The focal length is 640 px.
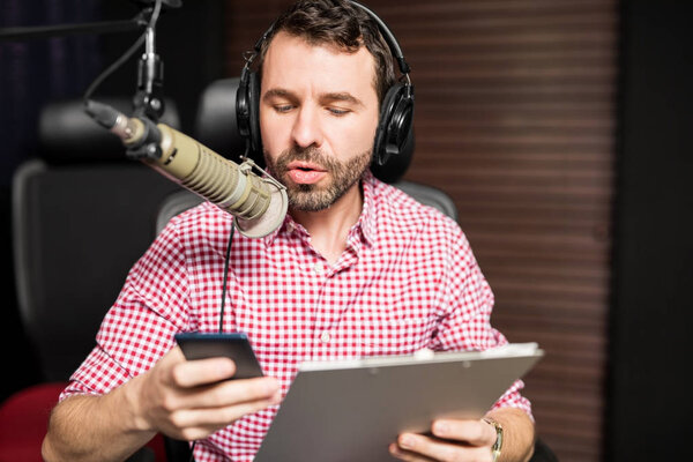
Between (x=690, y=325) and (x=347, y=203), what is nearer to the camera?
(x=347, y=203)

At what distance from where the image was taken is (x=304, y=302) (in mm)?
1083

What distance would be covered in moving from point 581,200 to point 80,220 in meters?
1.59

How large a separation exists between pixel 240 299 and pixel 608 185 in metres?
1.51

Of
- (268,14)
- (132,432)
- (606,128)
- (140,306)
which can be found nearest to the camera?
(132,432)

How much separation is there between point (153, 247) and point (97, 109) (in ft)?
1.97

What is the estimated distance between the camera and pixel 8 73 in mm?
2061

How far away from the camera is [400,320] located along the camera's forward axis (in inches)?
43.9

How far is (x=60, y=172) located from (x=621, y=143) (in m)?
1.65

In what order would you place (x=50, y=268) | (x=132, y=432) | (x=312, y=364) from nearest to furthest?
(x=312, y=364) < (x=132, y=432) < (x=50, y=268)

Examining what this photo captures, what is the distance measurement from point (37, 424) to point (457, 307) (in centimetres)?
94

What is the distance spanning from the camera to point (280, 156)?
997 millimetres

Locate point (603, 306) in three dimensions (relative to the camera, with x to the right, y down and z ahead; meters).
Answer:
(0.88, 0.26, 2.17)

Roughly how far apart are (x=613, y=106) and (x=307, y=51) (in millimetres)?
1451

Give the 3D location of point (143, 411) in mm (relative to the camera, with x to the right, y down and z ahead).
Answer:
(-238, 212, 746)

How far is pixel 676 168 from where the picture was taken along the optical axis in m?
1.91

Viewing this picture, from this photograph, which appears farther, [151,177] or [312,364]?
[151,177]

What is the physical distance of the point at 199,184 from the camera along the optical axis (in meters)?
0.63

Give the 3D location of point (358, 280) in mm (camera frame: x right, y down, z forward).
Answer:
(21, 87, 1120)

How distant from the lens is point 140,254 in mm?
1780

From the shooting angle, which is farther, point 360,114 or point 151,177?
point 151,177

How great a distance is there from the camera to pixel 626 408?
6.70ft

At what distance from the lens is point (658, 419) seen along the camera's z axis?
1990 mm
